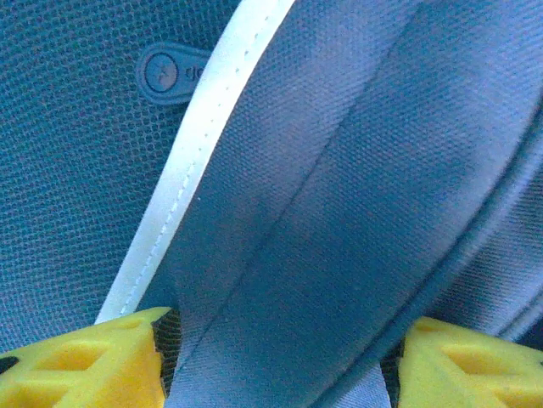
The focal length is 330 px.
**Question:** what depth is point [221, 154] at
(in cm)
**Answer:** The distance from the camera to point [221, 154] is 7.2 cm.

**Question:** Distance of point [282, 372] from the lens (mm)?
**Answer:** Seen from the camera, point [282, 372] lies at a depth of 82 mm.

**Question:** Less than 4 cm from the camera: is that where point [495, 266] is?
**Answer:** No

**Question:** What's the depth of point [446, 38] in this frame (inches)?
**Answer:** Point [446, 38] sits 2.1 in from the camera.

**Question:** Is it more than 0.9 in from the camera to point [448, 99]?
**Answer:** Yes

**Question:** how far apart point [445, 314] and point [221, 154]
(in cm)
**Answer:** Straight-line distance, point [445, 314] to point [221, 154]: 6.4 cm.

